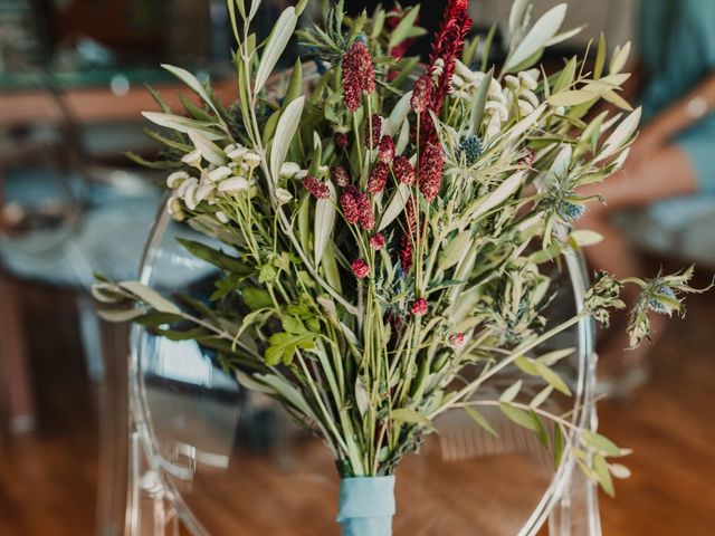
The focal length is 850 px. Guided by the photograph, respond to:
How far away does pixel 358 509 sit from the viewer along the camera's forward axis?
0.51 meters

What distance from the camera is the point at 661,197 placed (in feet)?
6.87

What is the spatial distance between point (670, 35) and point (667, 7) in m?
0.11

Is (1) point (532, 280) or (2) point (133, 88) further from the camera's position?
(2) point (133, 88)

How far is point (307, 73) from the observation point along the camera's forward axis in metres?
0.61

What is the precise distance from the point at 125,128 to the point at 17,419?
6.12 feet

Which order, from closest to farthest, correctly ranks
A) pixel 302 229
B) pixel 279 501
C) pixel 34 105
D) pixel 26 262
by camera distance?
pixel 302 229 < pixel 279 501 < pixel 26 262 < pixel 34 105

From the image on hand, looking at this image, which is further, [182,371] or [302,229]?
[182,371]

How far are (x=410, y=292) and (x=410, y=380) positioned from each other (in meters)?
0.07

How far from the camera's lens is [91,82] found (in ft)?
7.47

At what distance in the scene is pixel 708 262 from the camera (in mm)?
2457

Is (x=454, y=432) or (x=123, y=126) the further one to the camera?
(x=123, y=126)

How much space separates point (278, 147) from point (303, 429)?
0.71 feet

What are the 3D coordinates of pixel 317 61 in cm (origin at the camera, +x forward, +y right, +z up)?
(59, -3, 14)

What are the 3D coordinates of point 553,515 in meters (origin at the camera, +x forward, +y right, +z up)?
(0.59, 0.14, -0.17)

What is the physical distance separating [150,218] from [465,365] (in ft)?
4.38

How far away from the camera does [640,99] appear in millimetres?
2387

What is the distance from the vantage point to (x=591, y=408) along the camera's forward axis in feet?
1.93

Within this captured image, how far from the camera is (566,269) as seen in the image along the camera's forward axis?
589mm

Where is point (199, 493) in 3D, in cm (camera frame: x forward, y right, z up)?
(61, -11, -16)

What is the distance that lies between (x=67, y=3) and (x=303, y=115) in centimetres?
423

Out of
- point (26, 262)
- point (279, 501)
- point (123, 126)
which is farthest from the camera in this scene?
point (123, 126)

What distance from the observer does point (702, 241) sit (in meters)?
2.41
